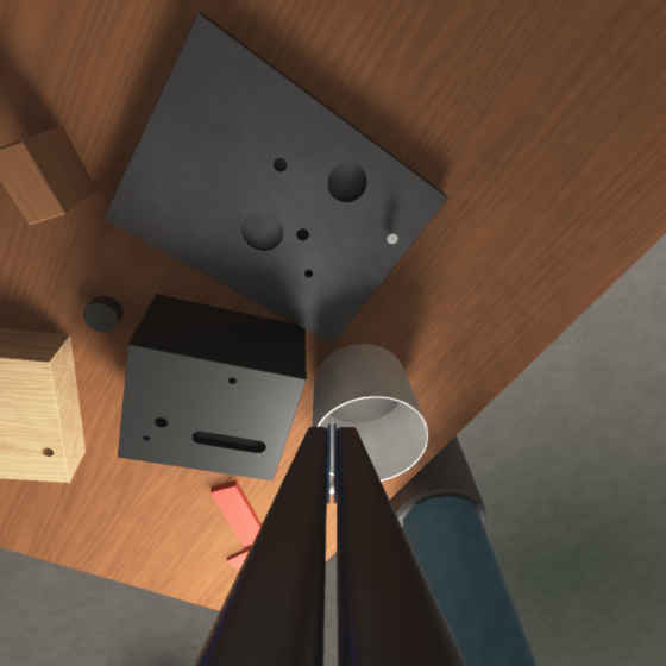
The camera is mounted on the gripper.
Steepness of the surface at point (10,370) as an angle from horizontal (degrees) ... 0
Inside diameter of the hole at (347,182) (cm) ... 2.4
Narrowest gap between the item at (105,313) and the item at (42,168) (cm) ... 6.8
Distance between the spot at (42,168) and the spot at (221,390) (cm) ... 15.6
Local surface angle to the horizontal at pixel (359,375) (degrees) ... 87
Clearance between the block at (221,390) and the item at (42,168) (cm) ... 7.6
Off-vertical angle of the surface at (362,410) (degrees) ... 90
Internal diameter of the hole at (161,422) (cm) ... 0.9
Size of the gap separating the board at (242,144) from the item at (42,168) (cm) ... 1.2
